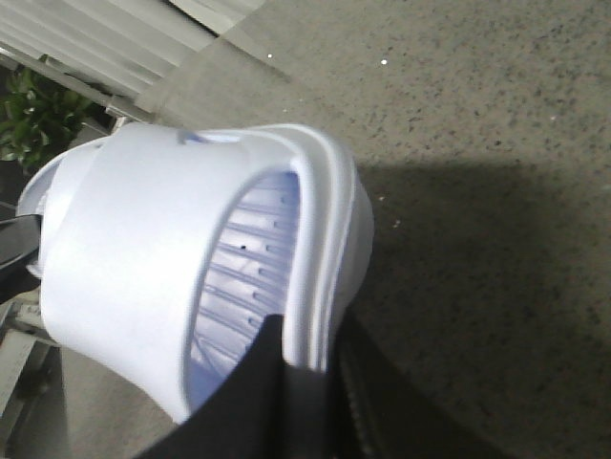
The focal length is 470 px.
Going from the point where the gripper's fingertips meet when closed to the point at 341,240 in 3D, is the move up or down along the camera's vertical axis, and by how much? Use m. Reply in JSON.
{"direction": "up", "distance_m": 0.027}

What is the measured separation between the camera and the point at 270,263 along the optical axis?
0.162 meters

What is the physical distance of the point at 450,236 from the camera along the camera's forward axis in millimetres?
207

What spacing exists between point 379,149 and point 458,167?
0.220ft

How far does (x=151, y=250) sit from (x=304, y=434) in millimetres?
77

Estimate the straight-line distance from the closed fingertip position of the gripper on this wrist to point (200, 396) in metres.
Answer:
0.042

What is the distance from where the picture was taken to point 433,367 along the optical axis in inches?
7.35

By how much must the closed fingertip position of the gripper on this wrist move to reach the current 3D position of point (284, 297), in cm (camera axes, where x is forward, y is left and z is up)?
(3.5, 0.9, 0.6)

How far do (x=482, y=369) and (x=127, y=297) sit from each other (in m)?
0.124

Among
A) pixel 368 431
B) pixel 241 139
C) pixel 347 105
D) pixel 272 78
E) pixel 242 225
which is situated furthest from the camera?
pixel 272 78

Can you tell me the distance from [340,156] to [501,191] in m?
0.108

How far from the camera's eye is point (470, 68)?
24.2cm

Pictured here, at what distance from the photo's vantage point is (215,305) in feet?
0.545

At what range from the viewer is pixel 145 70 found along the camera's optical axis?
3.974 ft

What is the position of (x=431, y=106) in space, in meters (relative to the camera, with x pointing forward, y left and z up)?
(0.255, -0.067, 0.061)

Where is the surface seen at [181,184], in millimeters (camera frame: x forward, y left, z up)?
(144, 39, 11)

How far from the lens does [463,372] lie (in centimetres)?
17.5

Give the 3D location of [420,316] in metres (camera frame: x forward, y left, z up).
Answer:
(0.202, -0.048, -0.042)

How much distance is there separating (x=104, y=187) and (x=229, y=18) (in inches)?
26.05

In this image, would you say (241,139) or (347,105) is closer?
(241,139)

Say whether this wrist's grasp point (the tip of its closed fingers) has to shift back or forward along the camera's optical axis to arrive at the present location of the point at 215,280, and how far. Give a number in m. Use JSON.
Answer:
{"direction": "forward", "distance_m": 0.053}

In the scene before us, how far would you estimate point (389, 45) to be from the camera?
31.8 cm

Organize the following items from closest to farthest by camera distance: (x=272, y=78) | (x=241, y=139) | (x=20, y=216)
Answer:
(x=241, y=139)
(x=20, y=216)
(x=272, y=78)

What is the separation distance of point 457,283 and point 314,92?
0.244m

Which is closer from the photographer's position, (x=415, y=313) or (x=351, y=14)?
(x=415, y=313)

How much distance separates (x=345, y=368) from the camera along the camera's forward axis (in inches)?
3.46

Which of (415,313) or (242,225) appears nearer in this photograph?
(242,225)
